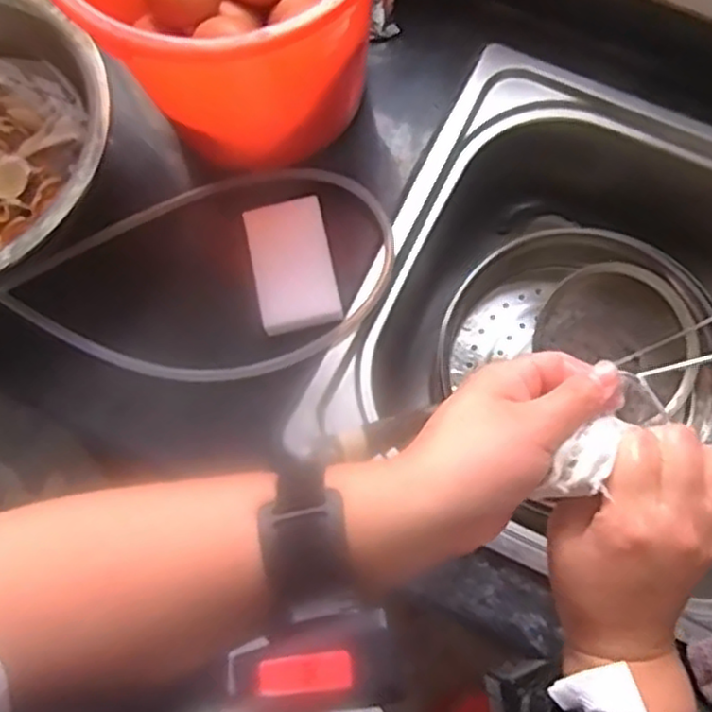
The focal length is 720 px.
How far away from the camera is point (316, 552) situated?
0.969ft

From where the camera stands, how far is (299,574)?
0.296 metres

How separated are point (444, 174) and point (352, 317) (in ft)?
0.489

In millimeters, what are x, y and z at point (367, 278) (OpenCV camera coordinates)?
(11, -60, 566)

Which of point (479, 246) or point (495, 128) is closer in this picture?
point (495, 128)

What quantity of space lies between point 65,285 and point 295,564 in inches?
16.01

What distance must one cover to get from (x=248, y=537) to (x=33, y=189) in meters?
0.391

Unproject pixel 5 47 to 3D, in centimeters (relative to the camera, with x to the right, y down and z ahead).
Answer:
(-29.7, -26.3, 63.6)

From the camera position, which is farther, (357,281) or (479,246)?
(479,246)

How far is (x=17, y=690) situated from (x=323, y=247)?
1.230ft

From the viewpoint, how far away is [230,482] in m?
0.317

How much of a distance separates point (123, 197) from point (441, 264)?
289 millimetres

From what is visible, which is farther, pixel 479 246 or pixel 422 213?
pixel 479 246

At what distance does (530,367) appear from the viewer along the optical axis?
34.9cm

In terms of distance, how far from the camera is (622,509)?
31.3 centimetres

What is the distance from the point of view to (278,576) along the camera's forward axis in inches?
11.62

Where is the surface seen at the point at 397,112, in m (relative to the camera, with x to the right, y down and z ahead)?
(0.040, -0.214, 0.634)

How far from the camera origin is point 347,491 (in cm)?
30.3

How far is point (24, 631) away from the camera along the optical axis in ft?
0.951

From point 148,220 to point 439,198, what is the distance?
0.243m

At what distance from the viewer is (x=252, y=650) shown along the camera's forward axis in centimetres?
29.1
